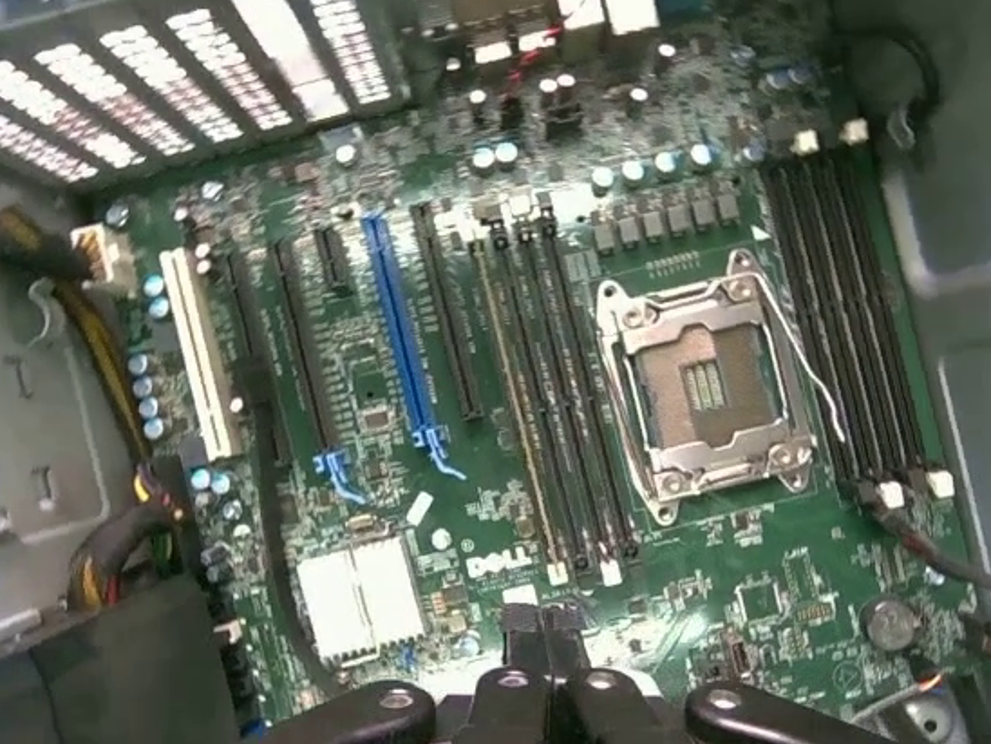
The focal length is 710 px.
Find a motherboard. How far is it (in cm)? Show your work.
Location: (563, 332)
Edge pixels: (190, 477), (906, 306)
Size in the image = √((906 - 190)² + (477 - 306)²) = 736 px
Actual size ≈ 30.6 cm
Depth = focal length × actual size / size in the image = 710 × 30.6 / 736 = 29.5 cm
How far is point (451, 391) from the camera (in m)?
0.299
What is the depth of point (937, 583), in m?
0.295
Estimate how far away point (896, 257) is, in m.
0.298
